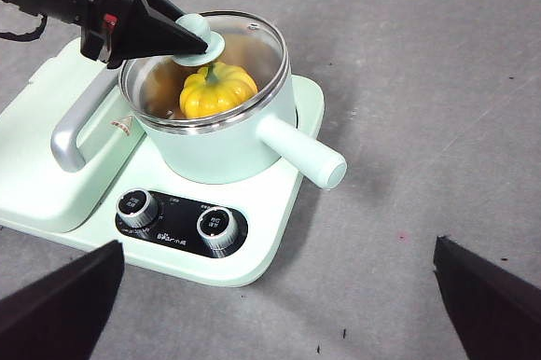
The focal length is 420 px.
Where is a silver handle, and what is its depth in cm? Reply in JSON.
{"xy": [68, 156], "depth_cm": 39.6}
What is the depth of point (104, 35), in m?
0.32
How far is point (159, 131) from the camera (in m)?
0.37
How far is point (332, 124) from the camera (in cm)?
51.7
